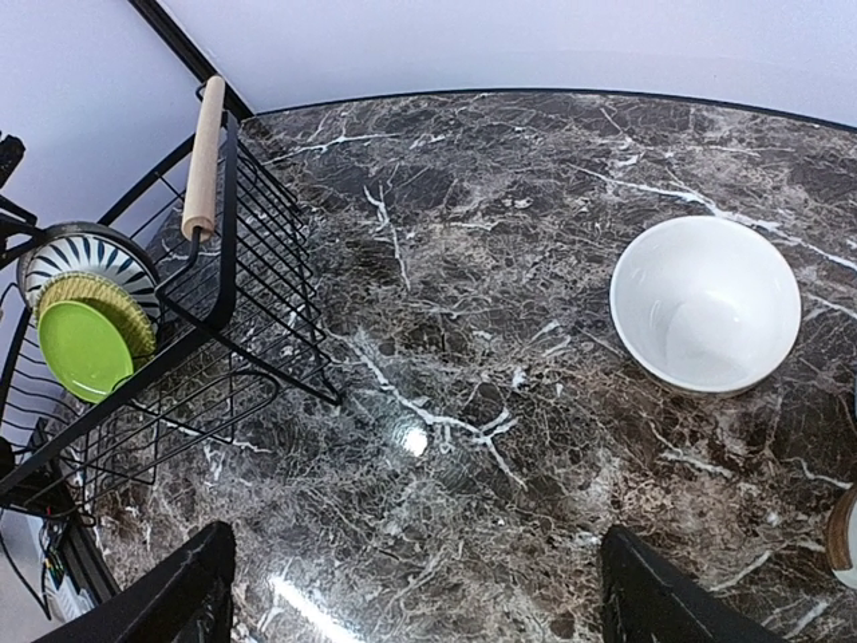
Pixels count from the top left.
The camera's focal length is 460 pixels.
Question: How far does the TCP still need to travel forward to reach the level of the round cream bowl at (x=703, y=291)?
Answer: The remaining forward travel before the fingers are even with the round cream bowl at (x=703, y=291) is 7 in.

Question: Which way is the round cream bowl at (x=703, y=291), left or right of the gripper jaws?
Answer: From the hand's current position, the round cream bowl at (x=703, y=291) is to the right.

